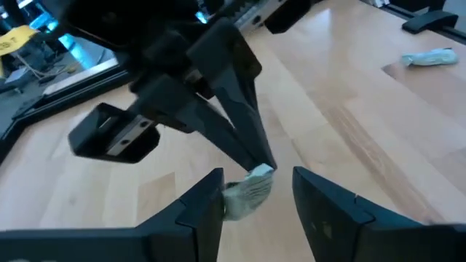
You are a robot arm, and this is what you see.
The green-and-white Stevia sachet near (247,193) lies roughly 0.01 meters from the fingertips.
